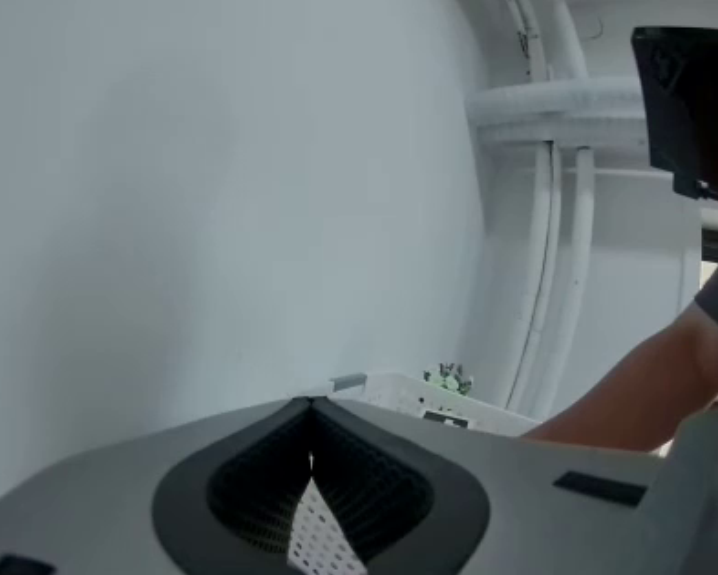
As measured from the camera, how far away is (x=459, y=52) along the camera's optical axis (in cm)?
101.7

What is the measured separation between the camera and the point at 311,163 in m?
0.528

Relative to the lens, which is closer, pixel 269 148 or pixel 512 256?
pixel 269 148

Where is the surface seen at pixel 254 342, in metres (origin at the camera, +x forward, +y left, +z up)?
(0.512, 0.201, -0.111)

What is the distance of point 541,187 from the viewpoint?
118.4cm

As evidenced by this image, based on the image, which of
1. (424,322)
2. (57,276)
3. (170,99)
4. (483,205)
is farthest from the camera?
(483,205)

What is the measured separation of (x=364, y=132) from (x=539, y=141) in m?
1.058

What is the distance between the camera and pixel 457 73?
1017 mm

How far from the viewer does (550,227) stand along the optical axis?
1.154 m

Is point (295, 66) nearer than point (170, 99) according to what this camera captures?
No

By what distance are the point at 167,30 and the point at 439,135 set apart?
3.017 ft

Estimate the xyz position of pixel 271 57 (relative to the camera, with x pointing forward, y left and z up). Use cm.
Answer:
(40.0, 14.9, 43.5)

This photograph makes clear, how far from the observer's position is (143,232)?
0.317 meters

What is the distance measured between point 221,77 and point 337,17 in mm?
382

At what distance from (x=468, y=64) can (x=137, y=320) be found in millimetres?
1639

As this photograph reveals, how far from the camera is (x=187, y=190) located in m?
0.354

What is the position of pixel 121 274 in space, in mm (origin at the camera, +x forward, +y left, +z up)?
(305, 335, 12)

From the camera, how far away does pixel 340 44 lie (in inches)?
20.36

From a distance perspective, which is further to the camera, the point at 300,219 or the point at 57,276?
the point at 300,219

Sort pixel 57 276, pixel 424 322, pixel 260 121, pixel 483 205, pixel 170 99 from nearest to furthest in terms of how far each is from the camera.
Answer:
pixel 57 276, pixel 170 99, pixel 260 121, pixel 424 322, pixel 483 205

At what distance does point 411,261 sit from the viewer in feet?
3.002

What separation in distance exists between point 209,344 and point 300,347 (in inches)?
8.63

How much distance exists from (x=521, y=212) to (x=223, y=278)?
5.119 feet
